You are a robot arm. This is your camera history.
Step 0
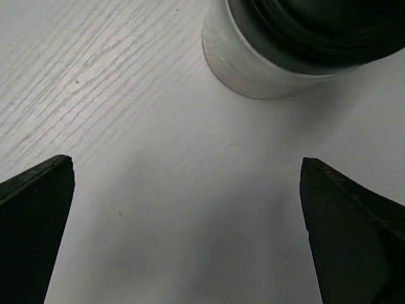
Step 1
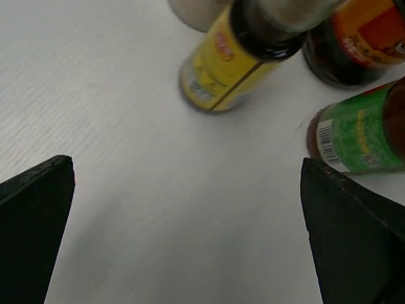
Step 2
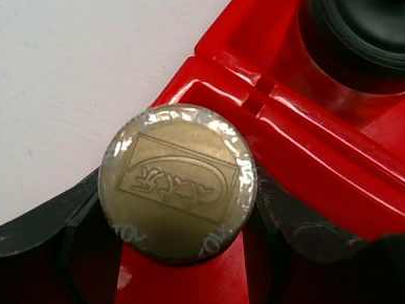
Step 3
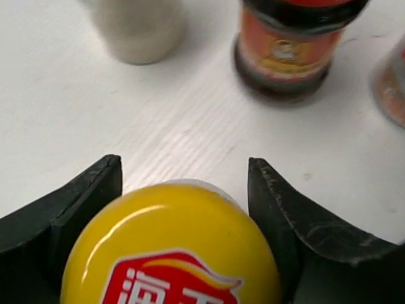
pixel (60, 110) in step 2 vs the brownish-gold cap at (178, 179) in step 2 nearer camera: the brownish-gold cap at (178, 179) in step 2
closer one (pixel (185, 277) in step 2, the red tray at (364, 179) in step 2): the red tray at (364, 179) in step 2
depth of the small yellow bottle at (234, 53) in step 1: 18.2 centimeters
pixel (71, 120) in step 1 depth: 25.0 centimeters
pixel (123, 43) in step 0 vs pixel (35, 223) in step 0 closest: pixel (35, 223) in step 0
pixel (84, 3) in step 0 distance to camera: 20.9 centimeters
